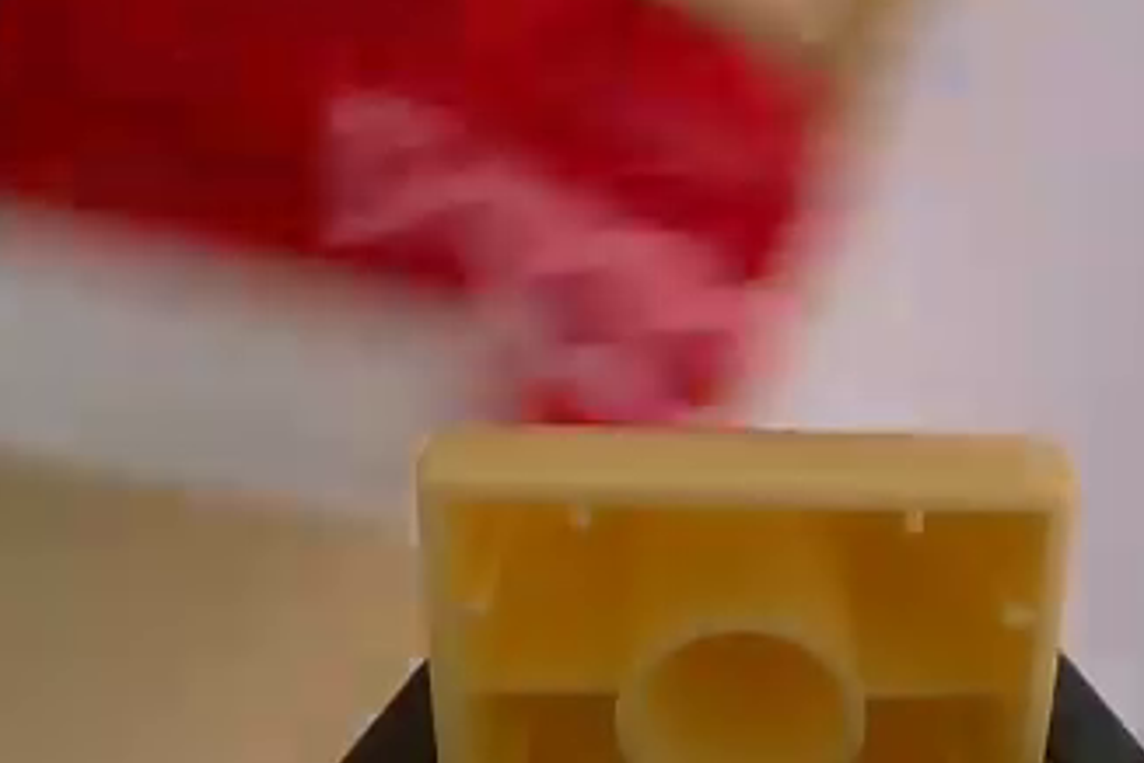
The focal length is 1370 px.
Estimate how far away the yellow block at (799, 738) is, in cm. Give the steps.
Real span ≈ 3.4 cm
Edge pixels: (435, 738), (1044, 738)
Span in pixels = 1044 − 435 = 609 px
Depth = focal length × real span ÷ span in pixels = 1370 × 3.4 ÷ 609 = 7.6 cm
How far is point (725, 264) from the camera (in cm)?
16.2
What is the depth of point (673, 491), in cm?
7.2
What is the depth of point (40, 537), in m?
0.16
